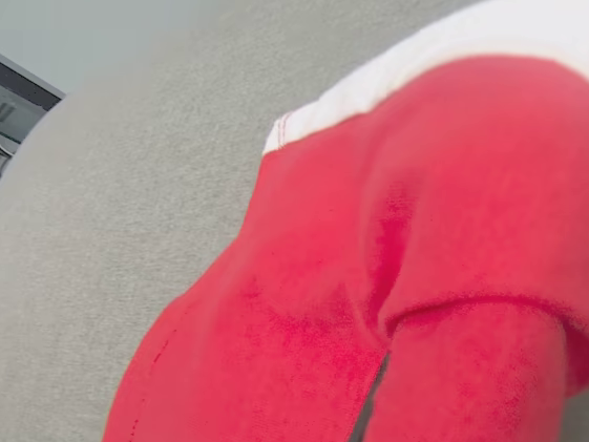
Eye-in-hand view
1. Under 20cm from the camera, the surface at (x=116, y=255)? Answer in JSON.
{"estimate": false}
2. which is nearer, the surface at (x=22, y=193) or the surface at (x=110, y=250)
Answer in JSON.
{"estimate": "surface at (x=110, y=250)"}
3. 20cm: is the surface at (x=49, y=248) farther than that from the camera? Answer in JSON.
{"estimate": true}
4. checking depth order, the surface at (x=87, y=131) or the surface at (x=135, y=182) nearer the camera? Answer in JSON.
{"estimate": "surface at (x=135, y=182)"}
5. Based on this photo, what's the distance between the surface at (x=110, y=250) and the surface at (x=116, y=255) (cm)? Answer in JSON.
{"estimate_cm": 0.8}
